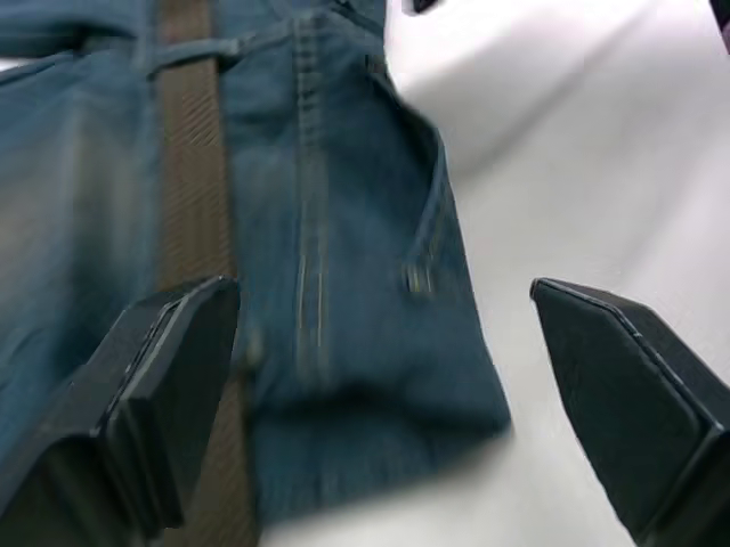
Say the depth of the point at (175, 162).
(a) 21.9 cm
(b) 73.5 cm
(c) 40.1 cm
(a) 21.9 cm
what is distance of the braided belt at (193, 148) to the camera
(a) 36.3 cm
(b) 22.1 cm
(b) 22.1 cm
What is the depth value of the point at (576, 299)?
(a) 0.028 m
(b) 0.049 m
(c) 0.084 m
(c) 0.084 m
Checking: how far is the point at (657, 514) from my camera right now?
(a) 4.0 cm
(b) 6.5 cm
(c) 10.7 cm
(b) 6.5 cm
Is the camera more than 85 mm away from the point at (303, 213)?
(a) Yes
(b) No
(a) Yes
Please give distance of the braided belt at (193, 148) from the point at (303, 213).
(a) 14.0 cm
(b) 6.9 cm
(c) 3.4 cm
(b) 6.9 cm
